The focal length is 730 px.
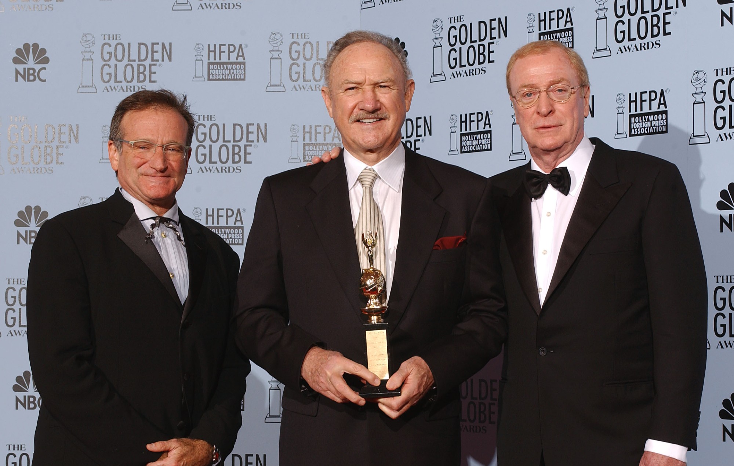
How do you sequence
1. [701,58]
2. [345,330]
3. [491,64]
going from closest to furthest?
[345,330] < [701,58] < [491,64]

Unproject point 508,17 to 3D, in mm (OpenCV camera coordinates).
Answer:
(869, -1319, 4453)

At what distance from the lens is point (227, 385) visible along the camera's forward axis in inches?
112

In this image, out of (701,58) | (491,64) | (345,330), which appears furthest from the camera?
(491,64)

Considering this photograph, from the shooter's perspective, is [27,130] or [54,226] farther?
[27,130]

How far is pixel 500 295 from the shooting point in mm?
2527

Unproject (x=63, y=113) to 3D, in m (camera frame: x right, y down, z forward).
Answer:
(-1.95, -0.77, 4.68)

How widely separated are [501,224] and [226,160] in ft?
7.87

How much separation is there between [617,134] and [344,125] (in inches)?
79.7

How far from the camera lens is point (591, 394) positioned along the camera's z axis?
8.29 feet

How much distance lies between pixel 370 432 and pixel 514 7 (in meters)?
3.04

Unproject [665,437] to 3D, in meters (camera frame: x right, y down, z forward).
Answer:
(0.97, 0.67, 2.36)

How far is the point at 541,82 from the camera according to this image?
9.06 feet

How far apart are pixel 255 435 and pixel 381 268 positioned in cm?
256

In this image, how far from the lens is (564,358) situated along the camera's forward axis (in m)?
2.57

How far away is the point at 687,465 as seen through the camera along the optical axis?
3654mm

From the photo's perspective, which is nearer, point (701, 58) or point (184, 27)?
point (701, 58)

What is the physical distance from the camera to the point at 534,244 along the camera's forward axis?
8.90 feet

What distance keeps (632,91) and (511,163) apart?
0.81m

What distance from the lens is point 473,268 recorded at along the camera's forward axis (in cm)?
250

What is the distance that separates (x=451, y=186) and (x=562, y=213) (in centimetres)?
46

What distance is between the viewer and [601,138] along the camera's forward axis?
13.2 ft

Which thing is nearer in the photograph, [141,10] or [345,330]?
[345,330]
